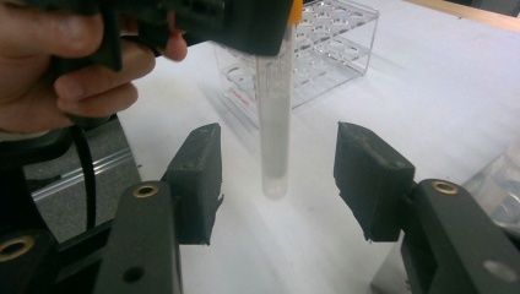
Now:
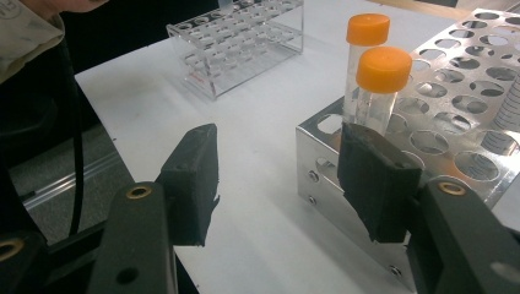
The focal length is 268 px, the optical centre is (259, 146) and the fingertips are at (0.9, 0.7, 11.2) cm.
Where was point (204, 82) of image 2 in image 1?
[247, 103]
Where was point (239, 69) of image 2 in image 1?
[290, 89]
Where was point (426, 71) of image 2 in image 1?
out of view
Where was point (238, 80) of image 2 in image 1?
[287, 102]
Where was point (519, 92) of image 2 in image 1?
out of view
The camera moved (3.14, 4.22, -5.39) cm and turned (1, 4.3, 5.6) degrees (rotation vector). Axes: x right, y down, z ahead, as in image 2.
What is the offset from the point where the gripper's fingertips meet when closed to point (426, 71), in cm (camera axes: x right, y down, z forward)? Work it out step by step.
Match in image 1: out of view, so can't triangulate
Depth by eye ≈ 19.3 cm
Right of the camera = (x − centre x) × depth / focal length = (426 − 259) × 19.3 / 268 = 12.0 cm
Down from the camera = (y − centre y) × depth / focal length = (71 − 146) × 19.3 / 268 = -5.4 cm
Offset = (right, down, depth) − fingertips = (12.0, -5.4, 19.3) − (0.9, 0.7, 11.2) = (11.1, -6.1, 8.1) cm
Would the fingertips close on that exact spot? no
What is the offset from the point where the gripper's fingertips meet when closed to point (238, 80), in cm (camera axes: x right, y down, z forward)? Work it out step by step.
Match in image 1: (287, 102)
Lens distortion: small
Without the rotation = (287, 102) rotated by (-1, -4.3, -5.6) degrees = (263, 105)
Shift in x = 263 − 238 = 25 px
Pixels from centre = 263 − 259 = 4 px
Depth = (focal length × move right − pixels from centre × move ahead) / shift = (268 × 3.14 − 4 × (-5.39)) / 25 = (841.52 − (-21.56)) / 25 = 863.08 / 25 = 34.5 cm
Right of the camera ≈ -2.7 cm
Down from the camera ≈ -8.7 cm
Offset = (right, down, depth) − fingertips = (-2.7, -8.7, 34.5) − (0.9, 0.7, 11.2) = (-3.6, -9.4, 23.3) cm
Would the fingertips close on that exact spot? no
